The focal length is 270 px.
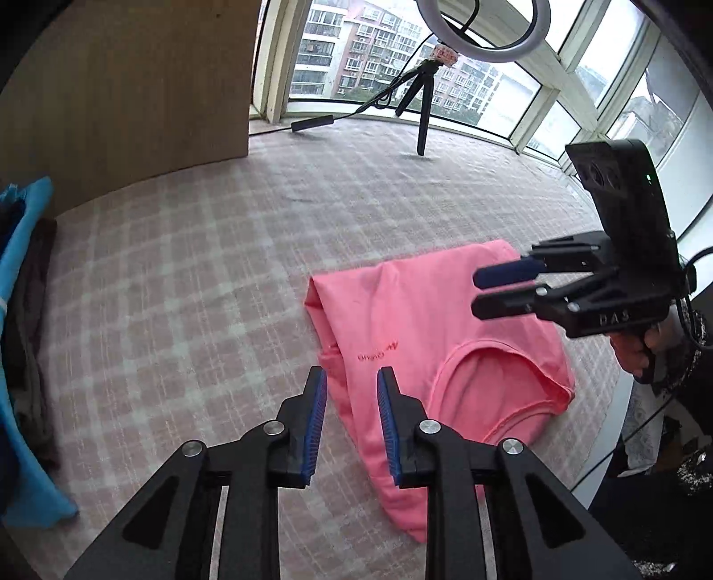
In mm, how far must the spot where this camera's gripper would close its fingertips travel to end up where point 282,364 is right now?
83

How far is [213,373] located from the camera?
17.6cm

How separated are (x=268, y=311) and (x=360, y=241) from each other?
0.12m

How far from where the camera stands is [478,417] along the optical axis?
180mm

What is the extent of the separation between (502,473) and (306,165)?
1.253 ft

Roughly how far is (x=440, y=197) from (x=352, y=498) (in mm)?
400

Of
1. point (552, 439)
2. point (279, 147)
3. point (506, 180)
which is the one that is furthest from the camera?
point (506, 180)

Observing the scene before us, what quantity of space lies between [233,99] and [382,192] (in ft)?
0.76

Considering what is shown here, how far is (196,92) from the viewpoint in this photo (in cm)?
20.4

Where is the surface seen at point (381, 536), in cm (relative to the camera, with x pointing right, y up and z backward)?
(2.1, -16.5, -14.2)

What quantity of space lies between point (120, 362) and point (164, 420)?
0.198 ft

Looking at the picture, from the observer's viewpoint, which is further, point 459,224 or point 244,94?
point 459,224

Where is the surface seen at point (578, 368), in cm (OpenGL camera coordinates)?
(32.4, -9.4, -28.5)

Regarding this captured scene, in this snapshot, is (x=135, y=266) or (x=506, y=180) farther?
(x=506, y=180)

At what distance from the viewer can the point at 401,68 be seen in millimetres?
450

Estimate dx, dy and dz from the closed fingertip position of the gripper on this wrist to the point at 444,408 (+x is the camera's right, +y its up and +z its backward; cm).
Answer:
(6.5, -3.9, -4.5)

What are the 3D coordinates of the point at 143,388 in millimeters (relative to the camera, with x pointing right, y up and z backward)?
(-153, -63, -151)

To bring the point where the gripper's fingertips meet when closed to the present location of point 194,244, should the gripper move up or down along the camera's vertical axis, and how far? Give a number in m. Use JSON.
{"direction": "up", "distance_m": 0.090}

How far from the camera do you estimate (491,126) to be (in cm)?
72.9

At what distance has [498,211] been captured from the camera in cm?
42.9

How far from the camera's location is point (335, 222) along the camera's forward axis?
29.0 cm

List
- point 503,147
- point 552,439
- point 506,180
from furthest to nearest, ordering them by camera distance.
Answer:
point 503,147, point 506,180, point 552,439

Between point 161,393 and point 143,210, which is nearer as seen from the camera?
point 161,393

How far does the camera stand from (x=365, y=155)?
15.65 inches

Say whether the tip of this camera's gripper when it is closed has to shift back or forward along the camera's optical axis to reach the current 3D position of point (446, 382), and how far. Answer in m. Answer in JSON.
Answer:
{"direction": "forward", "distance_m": 0.053}

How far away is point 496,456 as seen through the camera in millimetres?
62

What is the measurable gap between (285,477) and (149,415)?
6.07 inches
